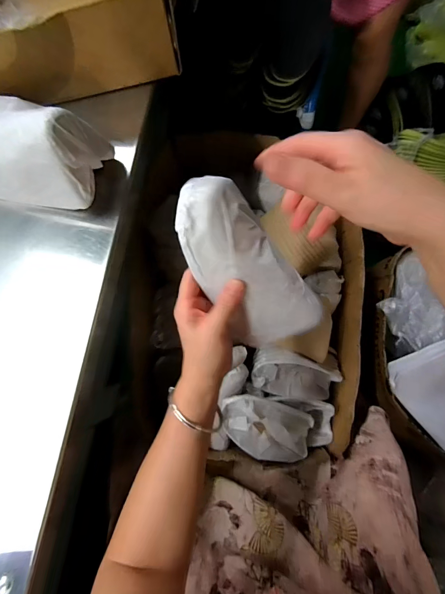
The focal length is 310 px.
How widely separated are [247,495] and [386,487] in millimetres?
247

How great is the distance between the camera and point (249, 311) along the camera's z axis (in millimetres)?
338

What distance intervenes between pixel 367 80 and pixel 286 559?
3.636ft

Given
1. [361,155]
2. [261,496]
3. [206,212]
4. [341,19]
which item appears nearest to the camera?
[361,155]

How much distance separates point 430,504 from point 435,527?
0.144ft

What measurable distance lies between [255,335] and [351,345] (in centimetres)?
31.4

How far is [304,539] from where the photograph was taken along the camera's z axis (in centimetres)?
52.3

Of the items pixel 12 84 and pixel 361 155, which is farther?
pixel 12 84

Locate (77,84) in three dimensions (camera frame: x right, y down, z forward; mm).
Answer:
(-174, -254, 374)

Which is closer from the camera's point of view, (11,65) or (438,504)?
(11,65)

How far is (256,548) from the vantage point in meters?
0.550

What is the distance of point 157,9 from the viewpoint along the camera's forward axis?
31.5cm

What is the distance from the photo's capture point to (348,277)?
63.7 cm

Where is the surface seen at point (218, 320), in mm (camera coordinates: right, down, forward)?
(-4, 23, 316)

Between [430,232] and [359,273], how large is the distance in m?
0.424

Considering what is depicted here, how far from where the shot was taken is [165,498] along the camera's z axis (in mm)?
313

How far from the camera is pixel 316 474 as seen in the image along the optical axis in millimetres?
593

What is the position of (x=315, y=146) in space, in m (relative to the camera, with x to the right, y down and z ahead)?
(0.064, -0.102, 0.213)

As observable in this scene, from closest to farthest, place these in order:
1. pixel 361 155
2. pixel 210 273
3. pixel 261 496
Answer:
1. pixel 361 155
2. pixel 210 273
3. pixel 261 496

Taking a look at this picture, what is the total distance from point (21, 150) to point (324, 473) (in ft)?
2.182

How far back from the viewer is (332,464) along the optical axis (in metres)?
0.580

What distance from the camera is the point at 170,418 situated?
1.090 ft
